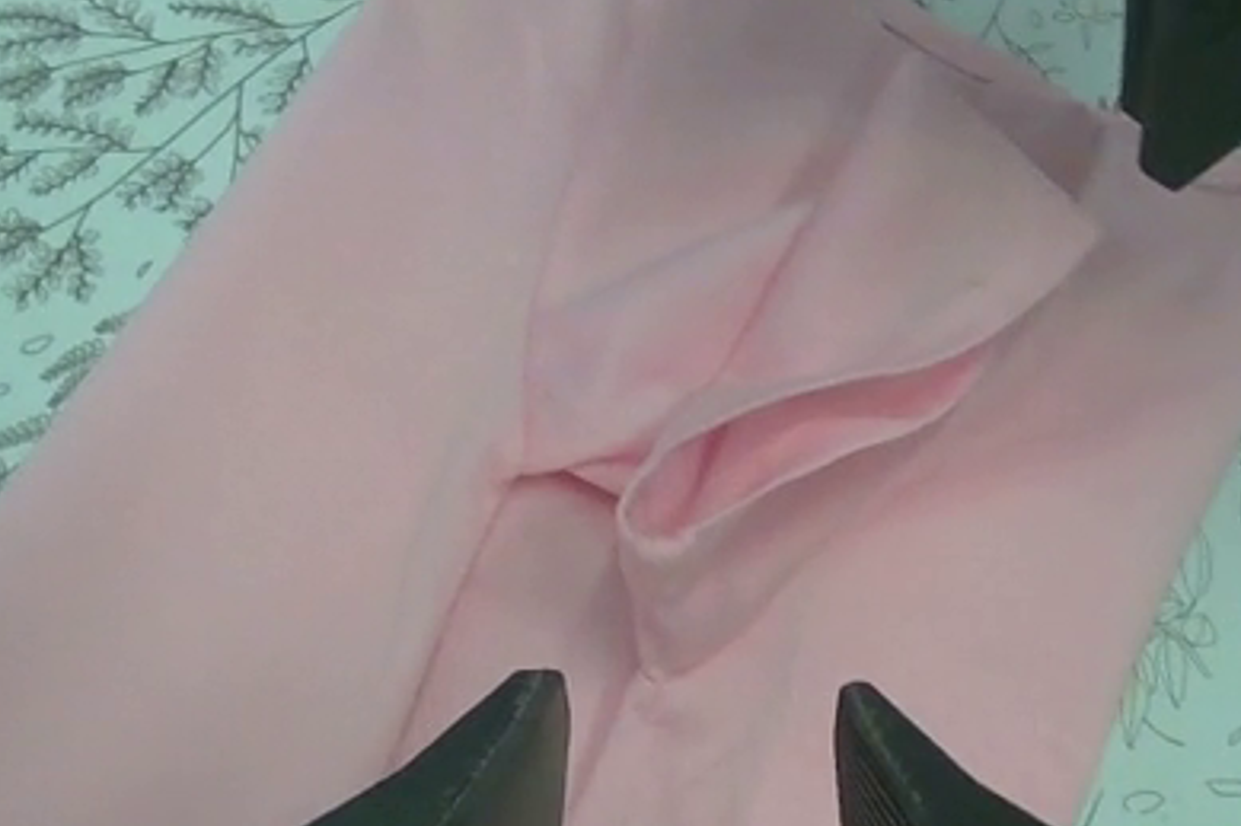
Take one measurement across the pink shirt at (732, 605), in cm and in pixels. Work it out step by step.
Real span ~ 24.6 cm
Edge pixels: (148, 306), (1083, 785)
Span in pixels = sqrt((1083 - 148)**2 + (785 - 306)**2) = 1051 px
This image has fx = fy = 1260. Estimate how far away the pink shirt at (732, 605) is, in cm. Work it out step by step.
Depth = focal length * real span / span in pixels = 1260 * 24.6 / 1051 = 29.5 cm
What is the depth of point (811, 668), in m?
0.295
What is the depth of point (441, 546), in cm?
28.4
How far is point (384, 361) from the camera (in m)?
0.294
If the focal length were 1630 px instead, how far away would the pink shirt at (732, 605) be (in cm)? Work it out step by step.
Depth = focal length * real span / span in pixels = 1630 * 24.6 / 1051 = 38.2 cm
